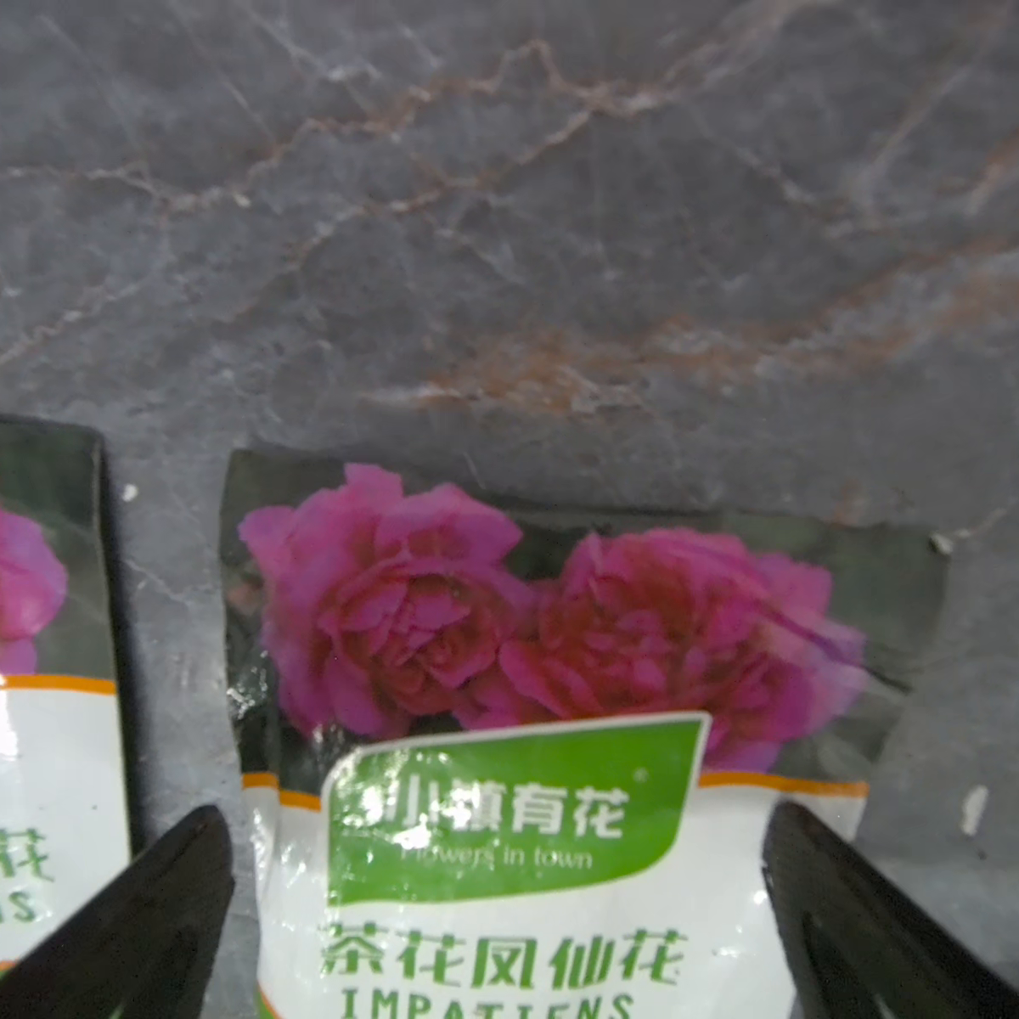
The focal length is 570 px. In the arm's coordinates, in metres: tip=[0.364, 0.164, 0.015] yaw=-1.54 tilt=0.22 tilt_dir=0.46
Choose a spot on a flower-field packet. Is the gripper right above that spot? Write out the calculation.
Flower-field packet: at (537, 698)
Where the gripper would land: (505, 832)
Gap right in the picture ≈ 0.006 m
Gap up in the picture ≈ 0.028 m
Picture right, in the arm's axes = (cos(yaw), sin(yaw)) = (cos(-1.54), sin(-1.54)) = (0.031, -1.000)
Picture up, in the arm's axes = (-sin(yaw), cos(yaw)) = (1.000, 0.031)
Move = gap right × picture right + gap up × picture up = 0.006 × (0.031, -1.000) + 0.028 × (1.000, 0.031) = (0.028, -0.005) m
New position = tip + move = (0.364, 0.164) + (0.028, -0.005) = (0.392, 0.159) m
Length of the move = √(0.028² + (-0.005)²) = 0.028 m
Lined up (within 0.02 m)? 0.028 ≥ 0.02, so no
